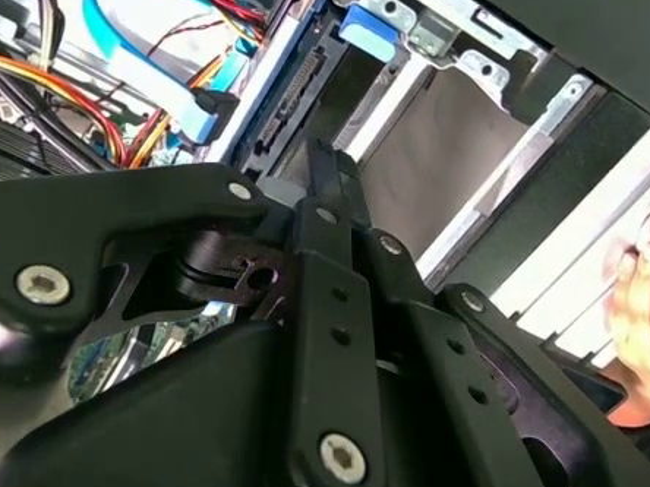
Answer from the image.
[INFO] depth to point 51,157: 31.7 cm
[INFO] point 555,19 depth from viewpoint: 15.3 cm
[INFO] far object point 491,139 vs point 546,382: point 491,139
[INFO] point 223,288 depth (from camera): 11.6 cm
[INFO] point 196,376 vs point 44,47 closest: point 196,376
